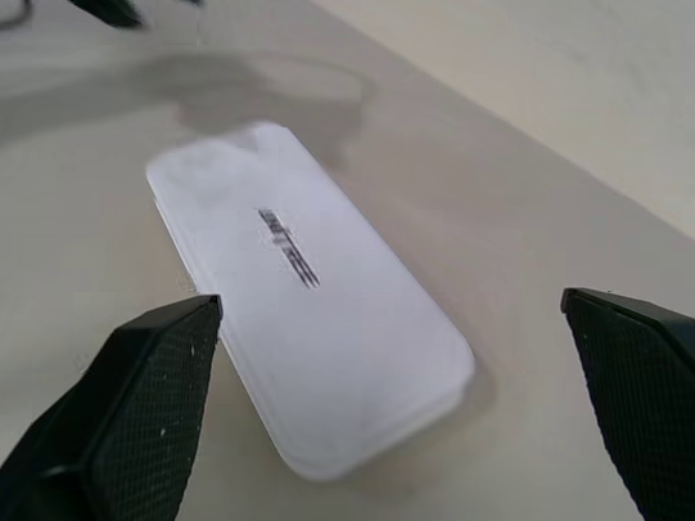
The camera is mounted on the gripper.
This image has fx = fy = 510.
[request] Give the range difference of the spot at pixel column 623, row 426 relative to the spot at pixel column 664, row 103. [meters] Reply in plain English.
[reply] Just about -0.324 metres.
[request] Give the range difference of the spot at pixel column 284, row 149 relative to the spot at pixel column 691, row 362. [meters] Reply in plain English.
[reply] Just about 0.245 metres.
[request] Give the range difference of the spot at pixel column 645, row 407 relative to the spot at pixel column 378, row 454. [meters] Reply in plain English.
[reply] Just about -0.121 metres.
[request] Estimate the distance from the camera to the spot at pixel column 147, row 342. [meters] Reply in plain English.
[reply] I'd estimate 0.071 metres.
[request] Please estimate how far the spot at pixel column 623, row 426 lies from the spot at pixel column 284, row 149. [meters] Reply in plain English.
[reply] It comes to 0.263 metres.
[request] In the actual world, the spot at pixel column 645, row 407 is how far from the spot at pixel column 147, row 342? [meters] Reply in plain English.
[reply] Around 0.073 metres, point to point.
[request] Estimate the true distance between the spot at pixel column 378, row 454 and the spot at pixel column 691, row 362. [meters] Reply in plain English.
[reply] 0.147 metres or so.
